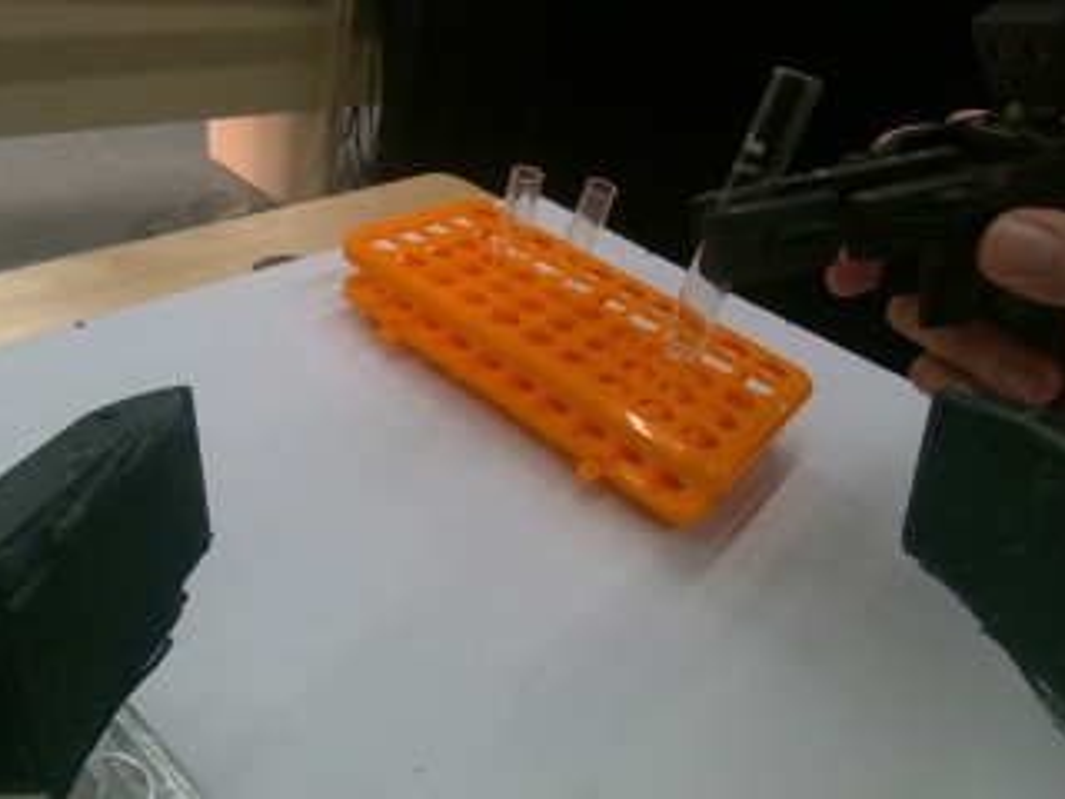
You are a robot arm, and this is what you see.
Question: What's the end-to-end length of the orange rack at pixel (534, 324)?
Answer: around 24.2 centimetres

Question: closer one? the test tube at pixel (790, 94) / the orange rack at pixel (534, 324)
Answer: the test tube

